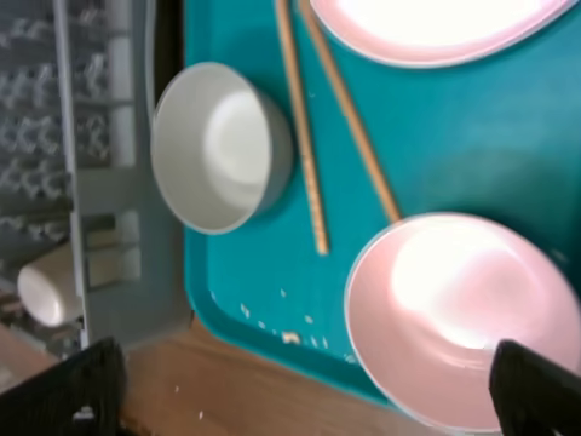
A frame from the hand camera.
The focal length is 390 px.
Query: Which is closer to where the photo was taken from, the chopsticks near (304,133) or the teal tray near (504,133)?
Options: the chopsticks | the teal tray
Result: the teal tray
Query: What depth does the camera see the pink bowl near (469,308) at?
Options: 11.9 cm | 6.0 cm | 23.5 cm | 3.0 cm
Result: 23.5 cm
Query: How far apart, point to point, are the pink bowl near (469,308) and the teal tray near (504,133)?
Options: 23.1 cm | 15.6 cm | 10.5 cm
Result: 10.5 cm
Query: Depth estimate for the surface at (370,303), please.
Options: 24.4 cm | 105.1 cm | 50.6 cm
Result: 24.4 cm
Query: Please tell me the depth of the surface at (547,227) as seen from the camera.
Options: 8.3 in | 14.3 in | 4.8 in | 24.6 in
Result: 8.3 in
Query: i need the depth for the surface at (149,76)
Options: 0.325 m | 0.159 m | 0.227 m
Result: 0.325 m
